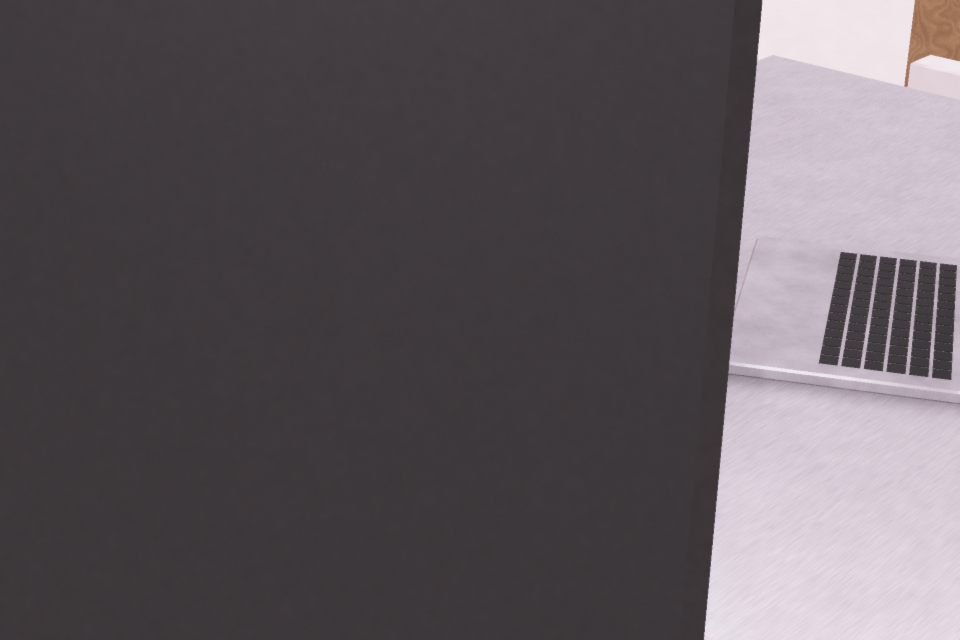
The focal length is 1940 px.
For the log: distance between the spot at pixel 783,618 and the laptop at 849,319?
0.49 m
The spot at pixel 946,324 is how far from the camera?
1.74 m
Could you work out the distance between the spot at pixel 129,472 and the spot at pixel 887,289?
0.94 m
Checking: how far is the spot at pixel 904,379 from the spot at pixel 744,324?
0.16 m
